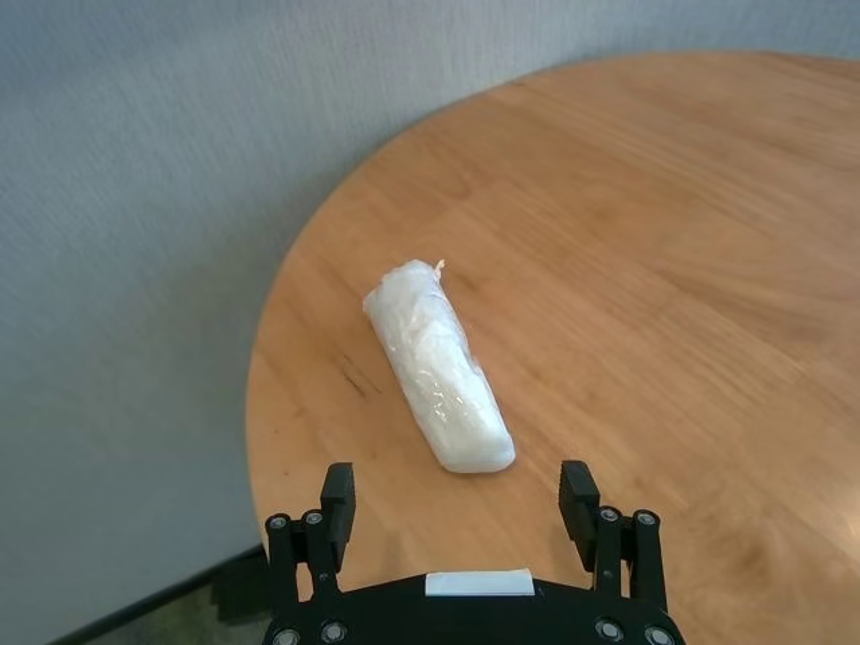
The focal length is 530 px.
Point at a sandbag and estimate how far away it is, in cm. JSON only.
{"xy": [437, 383], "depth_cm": 26.6}
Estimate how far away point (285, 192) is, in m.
0.49
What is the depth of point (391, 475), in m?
0.28
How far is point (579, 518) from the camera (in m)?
0.15
